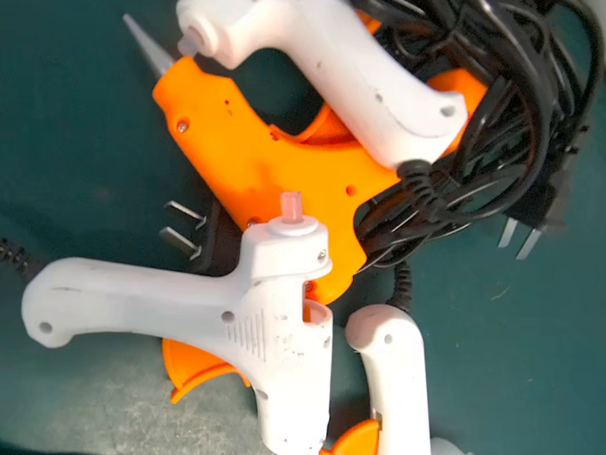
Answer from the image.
Q1. What's the camera's distance to the point at <85, 445> (metres)?
A1. 0.133

Q2. How far do you reckon the point at <102, 311> is from the point at <85, 445> (metres)?
A2. 0.066

Q3. Camera-to-point at <102, 311> range (metres)?
A3. 0.111

Q4. distance between the point at <135, 183> and the point at <0, 370> (metres)?
A4. 0.086

Q5. So how much further back is the point at <431, 291> than the point at <382, 353>, then (metres)?
A5. 0.034

Q6. Along the viewing direction, how far away is the point at <0, 370> (metres)?
A6. 0.120

Q7. Not the pixel distance, the real one: how far is the point at <237, 392> from the point at <382, 353> (metres)?
A7. 0.065

